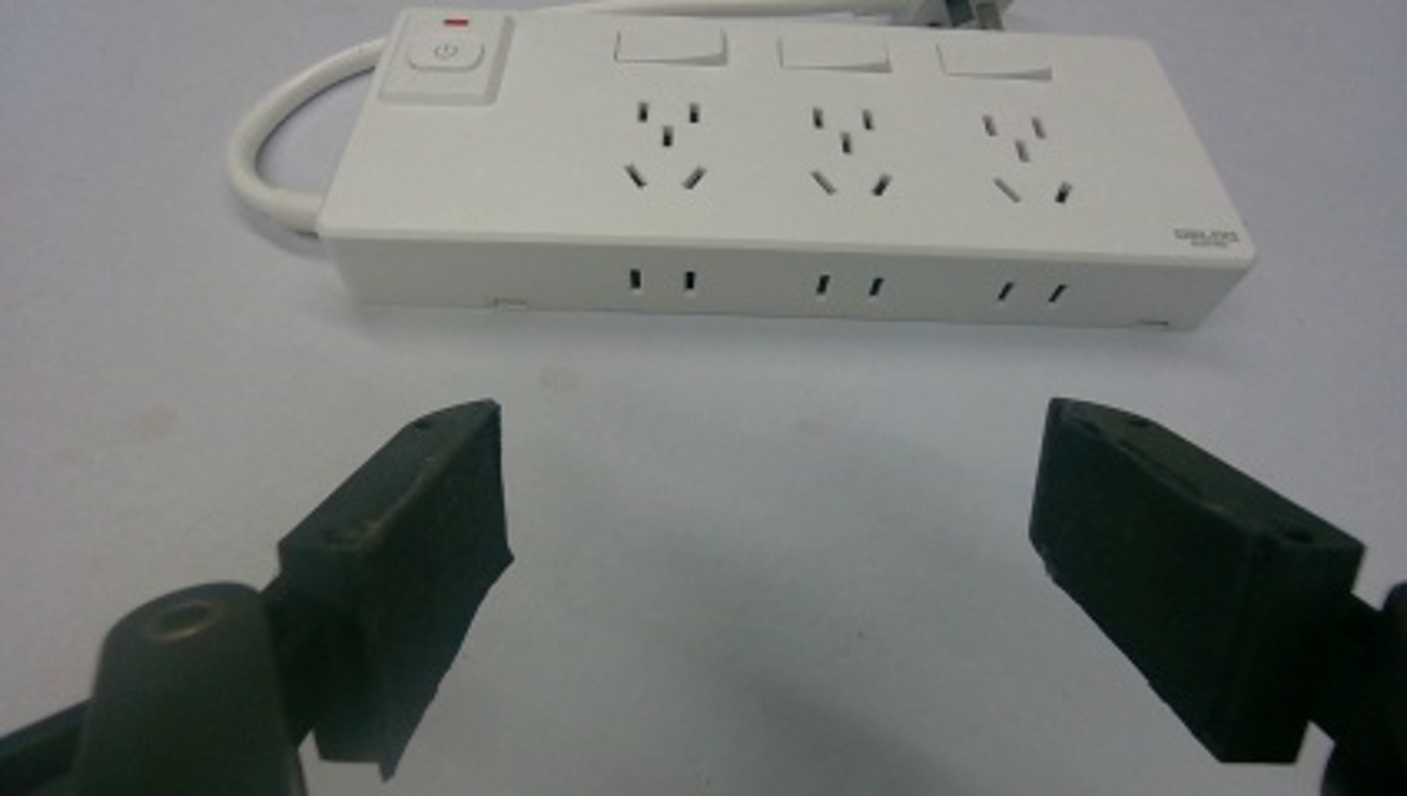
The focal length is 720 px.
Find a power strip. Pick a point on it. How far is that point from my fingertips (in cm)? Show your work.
Where the fingertips would meet: at (758, 452), depth ≈ 11.2 cm
Power strip: at (648, 164), depth ≈ 16.8 cm
Forward = object depth - fingertip depth = 16.8 - 11.2 = 5.6 cm
Right of the fingertips ≈ -2.1 cm
Down from the fingertips ≈ -6.3 cm
Distance = √(forward² + right² + down²) = √(5.6² + (-2.1)² + (-6.3)²) = 8.7 cm
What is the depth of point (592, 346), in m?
0.17
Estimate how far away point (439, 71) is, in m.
0.18
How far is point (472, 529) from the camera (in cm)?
8.5
